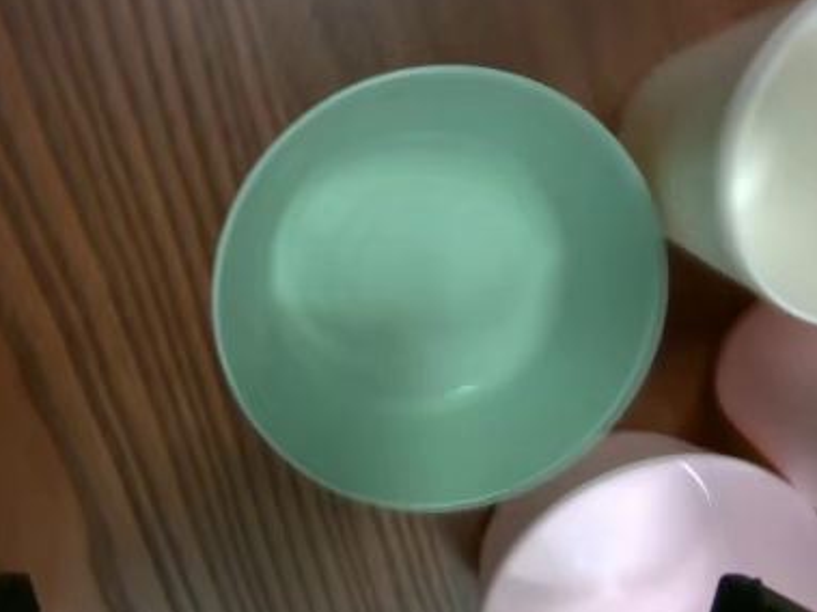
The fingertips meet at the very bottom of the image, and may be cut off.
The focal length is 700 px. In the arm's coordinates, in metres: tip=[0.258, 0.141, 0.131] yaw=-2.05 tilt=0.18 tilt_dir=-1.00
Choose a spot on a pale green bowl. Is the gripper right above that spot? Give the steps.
Pale green bowl: at (440, 287)
Where the gripper would land: (335, 329)
Error right in the image ≈ 0.036 m
Error up in the image ≈ 0.014 m
Image right, in the arm's axes = (cos(yaw), sin(yaw)) = (cos(-2.05), sin(-2.05)) = (-0.461, -0.887)
Image up, in the arm's axes = (-sin(yaw), cos(yaw)) = (0.887, -0.461)
Move = error right · image right + error up · image up = 0.036 · (-0.461, -0.887) + 0.014 · (0.887, -0.461) = (-0.004, -0.038) m
Target = tip + move = (0.258, 0.141) + (-0.004, -0.038) = (0.254, 0.103) m
Length of the move = √((-0.004)² + (-0.038)²) = 0.038 m
Lined up (within 0.02 m)? 0.038 ≥ 0.02, so no
